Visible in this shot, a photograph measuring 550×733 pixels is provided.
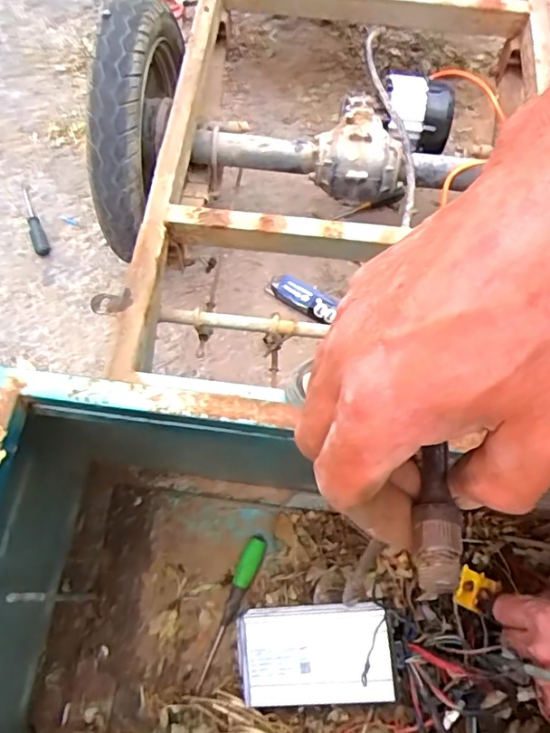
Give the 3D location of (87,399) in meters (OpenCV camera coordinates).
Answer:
(-0.129, 0.023, 0.373)

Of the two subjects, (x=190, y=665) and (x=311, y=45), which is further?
(x=311, y=45)

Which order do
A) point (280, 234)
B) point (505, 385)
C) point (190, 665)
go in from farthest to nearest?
point (280, 234), point (190, 665), point (505, 385)

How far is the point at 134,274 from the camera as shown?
0.705 m

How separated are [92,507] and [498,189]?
0.606 meters

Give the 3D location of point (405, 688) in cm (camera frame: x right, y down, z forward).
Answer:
(13.5, 33.2, 56.0)

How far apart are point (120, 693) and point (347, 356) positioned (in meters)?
0.573

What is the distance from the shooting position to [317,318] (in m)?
1.048

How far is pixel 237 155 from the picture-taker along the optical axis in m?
0.935

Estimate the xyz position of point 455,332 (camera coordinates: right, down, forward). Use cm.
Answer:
(4.9, -0.9, 14.8)

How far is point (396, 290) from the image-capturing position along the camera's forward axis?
165 millimetres

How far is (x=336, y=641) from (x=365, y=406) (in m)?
0.473

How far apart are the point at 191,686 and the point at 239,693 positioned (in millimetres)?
55

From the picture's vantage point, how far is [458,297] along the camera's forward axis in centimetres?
14.9

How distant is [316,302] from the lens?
1047 mm

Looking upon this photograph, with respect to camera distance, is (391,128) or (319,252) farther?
(391,128)

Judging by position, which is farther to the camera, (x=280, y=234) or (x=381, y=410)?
(x=280, y=234)

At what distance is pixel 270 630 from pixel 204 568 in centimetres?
11.4

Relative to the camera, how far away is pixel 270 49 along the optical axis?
4.435 ft

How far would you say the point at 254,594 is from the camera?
630 mm

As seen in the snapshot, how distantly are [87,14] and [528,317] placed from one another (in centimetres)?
160.3

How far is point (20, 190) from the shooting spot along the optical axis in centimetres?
115.0

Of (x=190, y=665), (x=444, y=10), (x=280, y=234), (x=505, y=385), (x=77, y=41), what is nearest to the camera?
(x=505, y=385)
